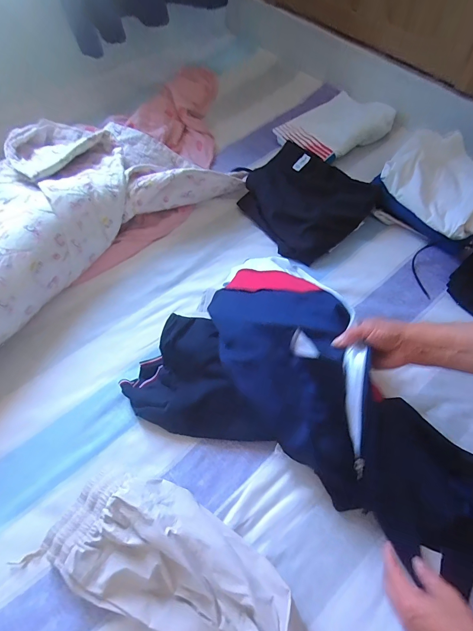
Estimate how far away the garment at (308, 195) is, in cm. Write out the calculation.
Opposite edges: (286, 258), (371, 183)
Actual size ≈ 27.4 cm
Apparent size = sqrt((371 - 286)^2 + (258 - 183)^2) = 113 px
Focal length ≈ 320 px
Depth = focal length * actual size / apparent size = 320 * 27.4 / 113 = 77.6 cm
